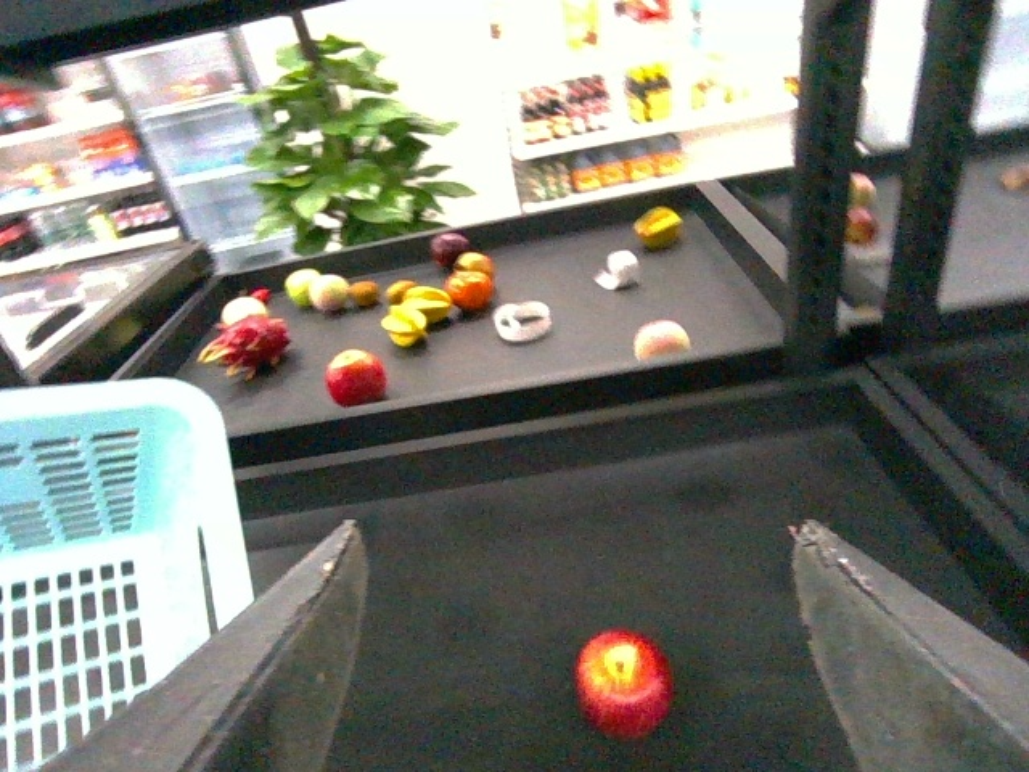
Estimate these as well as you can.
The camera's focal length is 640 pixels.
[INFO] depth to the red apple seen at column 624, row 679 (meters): 0.506
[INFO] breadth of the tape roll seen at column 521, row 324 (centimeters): 10.3
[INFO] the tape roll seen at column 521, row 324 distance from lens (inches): 43.3
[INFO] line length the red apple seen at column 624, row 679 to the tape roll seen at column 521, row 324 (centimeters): 69.1
